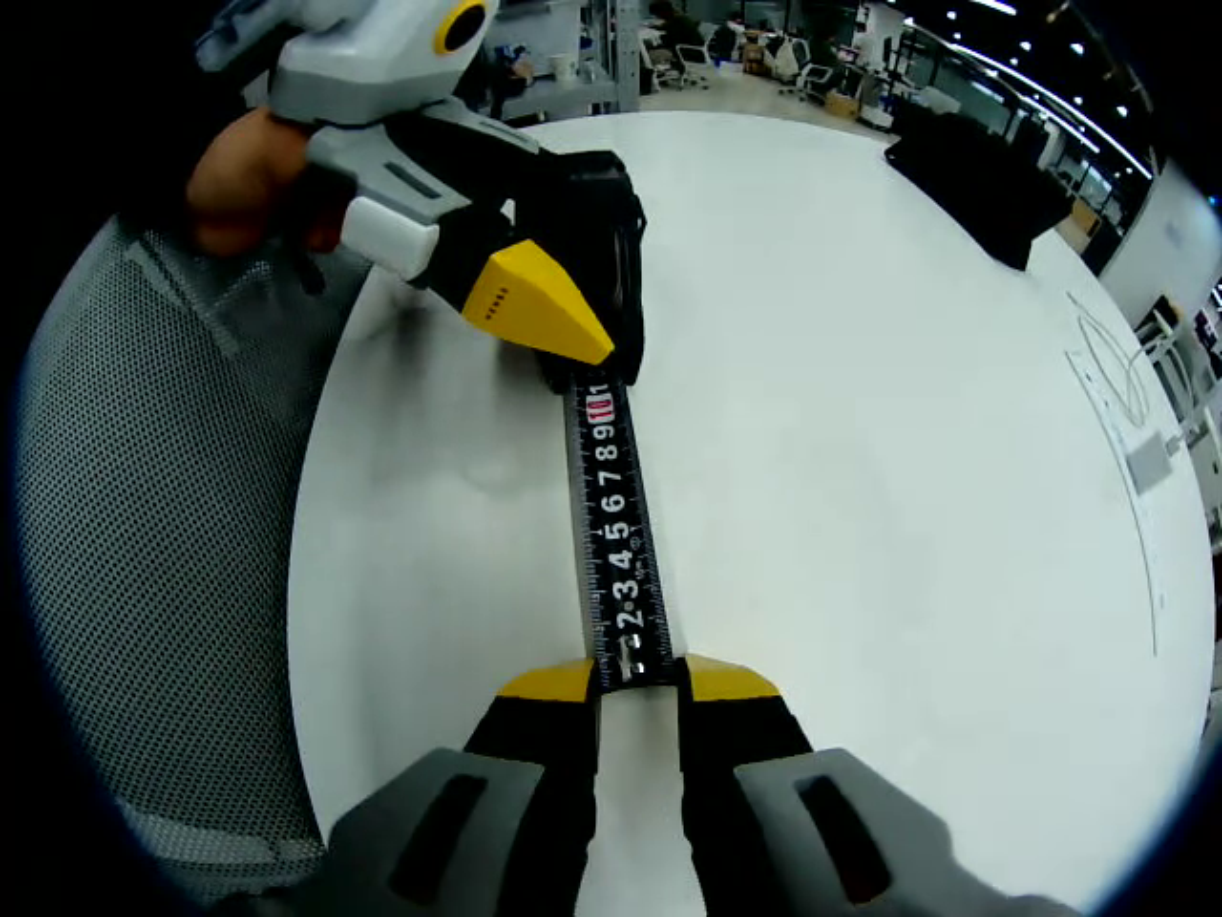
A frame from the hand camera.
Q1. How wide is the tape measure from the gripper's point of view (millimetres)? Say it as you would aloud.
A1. Twenty-three millimetres

